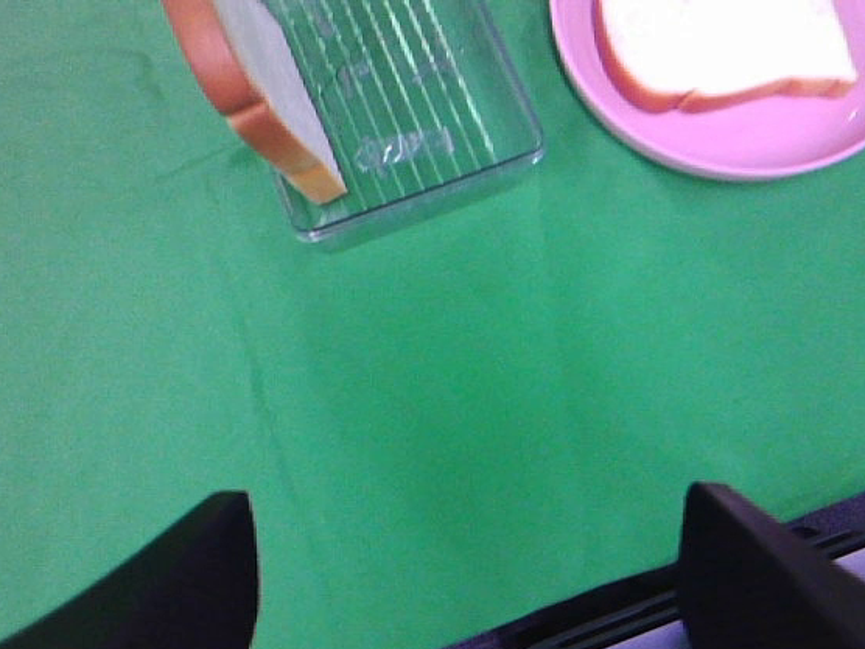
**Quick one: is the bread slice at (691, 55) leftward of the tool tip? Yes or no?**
no

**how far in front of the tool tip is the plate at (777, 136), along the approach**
Around 0.336 metres forward.

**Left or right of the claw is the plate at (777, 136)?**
I'd say right.

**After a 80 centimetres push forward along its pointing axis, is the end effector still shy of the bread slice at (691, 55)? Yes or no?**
no

